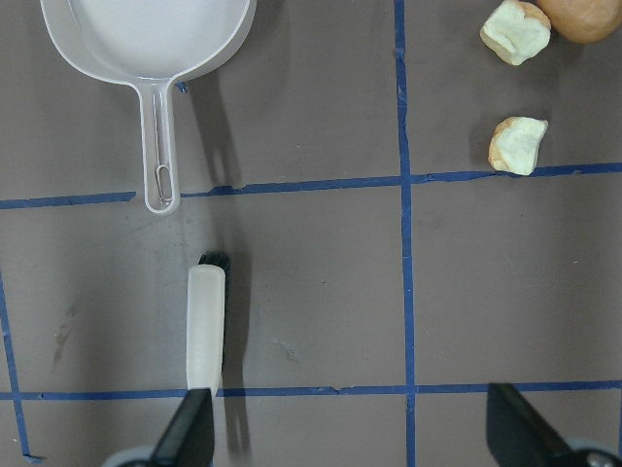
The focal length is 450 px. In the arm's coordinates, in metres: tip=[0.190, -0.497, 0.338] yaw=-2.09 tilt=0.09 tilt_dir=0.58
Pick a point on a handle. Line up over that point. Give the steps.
Handle: pixel (158, 155)
Where the gripper would land: (350, 263)
Error right in the image ≈ -0.178 m
Error up in the image ≈ 0.116 m
Image right, in the arm's axes = (cos(yaw), sin(yaw)) = (cos(-2.09), sin(-2.09)) = (-0.496, -0.868)
Image up, in the arm's axes = (-sin(yaw), cos(yaw)) = (0.868, -0.496)
Move = error right × image right + error up × image up = -0.178 × (-0.496, -0.868) + 0.116 × (0.868, -0.496) = (0.189, 0.097) m
Goal = tip + move = (0.190, -0.497) + (0.189, 0.097) = (0.379, -0.400) m
Length of the move = √(0.189² + 0.097²) = 0.212 m
Lined up before the move (within 0.02 m)? 0.212 ≥ 0.02, so no
